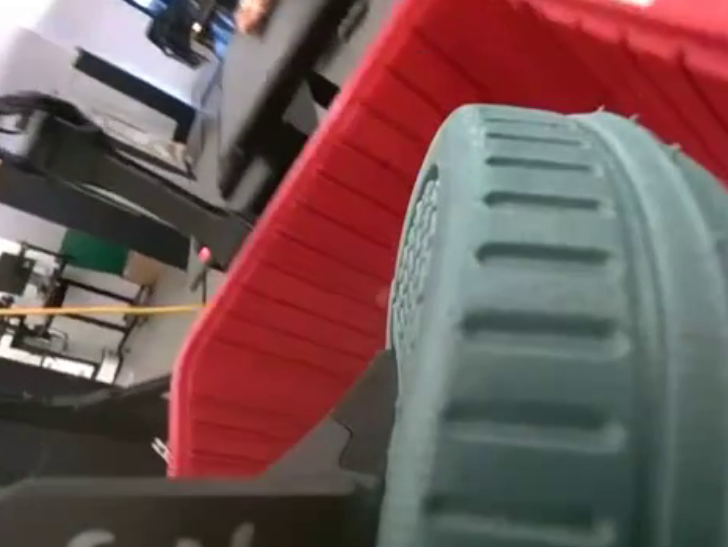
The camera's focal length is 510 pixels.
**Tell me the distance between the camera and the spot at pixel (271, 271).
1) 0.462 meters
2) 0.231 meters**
1

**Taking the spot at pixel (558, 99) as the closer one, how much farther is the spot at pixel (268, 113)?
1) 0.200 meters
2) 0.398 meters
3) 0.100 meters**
2

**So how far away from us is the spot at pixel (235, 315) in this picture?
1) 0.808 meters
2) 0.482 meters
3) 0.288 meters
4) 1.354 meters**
2

